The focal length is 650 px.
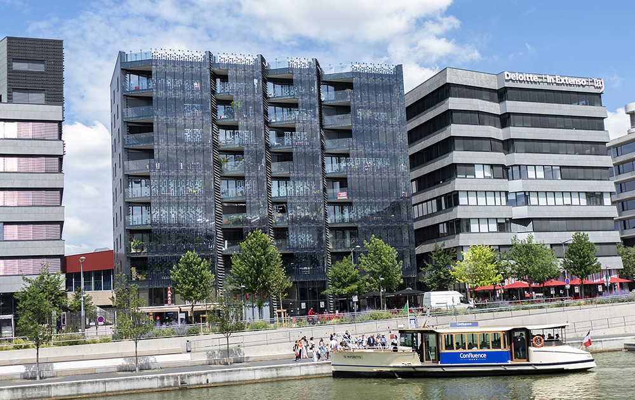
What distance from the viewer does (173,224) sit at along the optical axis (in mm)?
70312

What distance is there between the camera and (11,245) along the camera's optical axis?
68250mm

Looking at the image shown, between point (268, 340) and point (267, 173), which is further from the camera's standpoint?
point (267, 173)

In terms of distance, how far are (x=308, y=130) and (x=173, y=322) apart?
30.2 metres

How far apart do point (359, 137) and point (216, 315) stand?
38.2m

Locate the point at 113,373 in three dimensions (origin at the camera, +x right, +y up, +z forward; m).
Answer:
(-13.30, -11.31, 42.47)

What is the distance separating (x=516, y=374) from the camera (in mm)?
39219

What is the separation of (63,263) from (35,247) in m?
3.84

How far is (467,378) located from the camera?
1537 inches

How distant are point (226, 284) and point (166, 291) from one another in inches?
275

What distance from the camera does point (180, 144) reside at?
236 feet

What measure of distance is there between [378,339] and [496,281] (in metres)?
26.9

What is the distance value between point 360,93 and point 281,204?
1683cm

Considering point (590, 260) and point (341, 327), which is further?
point (590, 260)

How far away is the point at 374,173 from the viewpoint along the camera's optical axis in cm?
7850

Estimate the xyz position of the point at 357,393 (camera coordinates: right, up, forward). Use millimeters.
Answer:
(2128, -10403, 34844)

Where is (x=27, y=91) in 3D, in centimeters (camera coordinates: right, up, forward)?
(-3360, 1262, 7531)

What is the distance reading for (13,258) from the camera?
68312 millimetres

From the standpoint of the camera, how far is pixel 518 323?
5384 cm

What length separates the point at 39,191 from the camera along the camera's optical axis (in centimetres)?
7025

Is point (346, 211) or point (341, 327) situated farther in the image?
point (346, 211)
